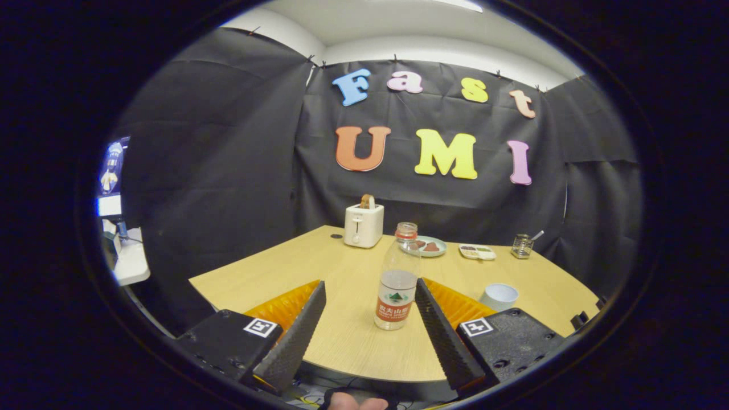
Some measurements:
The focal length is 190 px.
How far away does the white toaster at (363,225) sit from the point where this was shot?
25.8 inches.
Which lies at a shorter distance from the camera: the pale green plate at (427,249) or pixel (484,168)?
The pale green plate at (427,249).
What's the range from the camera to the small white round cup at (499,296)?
9.0 inches.
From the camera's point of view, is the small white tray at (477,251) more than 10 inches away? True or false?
True.
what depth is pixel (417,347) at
8.9 inches.
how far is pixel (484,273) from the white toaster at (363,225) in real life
18.0 inches.
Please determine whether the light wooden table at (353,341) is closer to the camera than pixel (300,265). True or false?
True.
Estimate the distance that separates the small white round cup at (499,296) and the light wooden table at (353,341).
10.4 inches.
